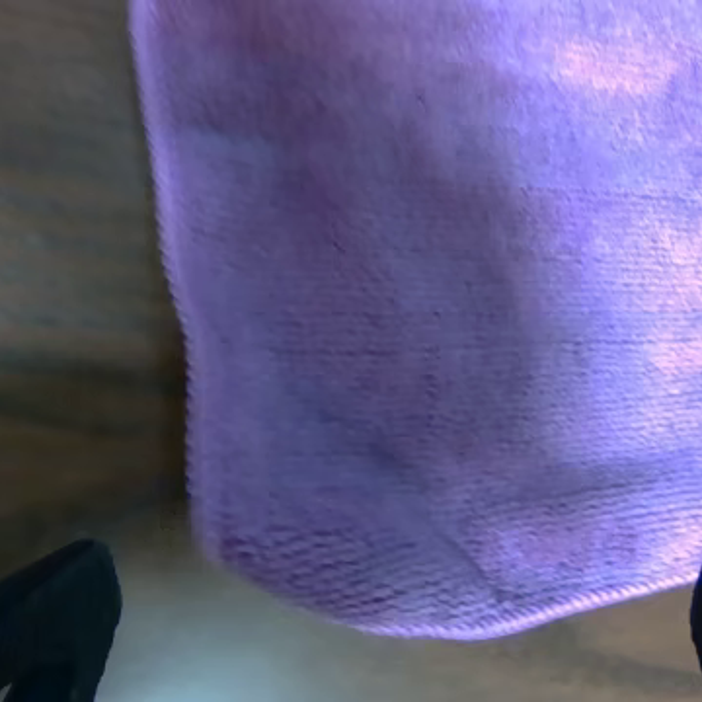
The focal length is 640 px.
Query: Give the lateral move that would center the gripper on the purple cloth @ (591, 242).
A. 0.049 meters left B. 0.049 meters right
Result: B
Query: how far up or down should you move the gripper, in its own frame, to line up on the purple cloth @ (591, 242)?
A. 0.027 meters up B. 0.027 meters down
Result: A
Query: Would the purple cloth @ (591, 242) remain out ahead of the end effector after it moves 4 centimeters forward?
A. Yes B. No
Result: A
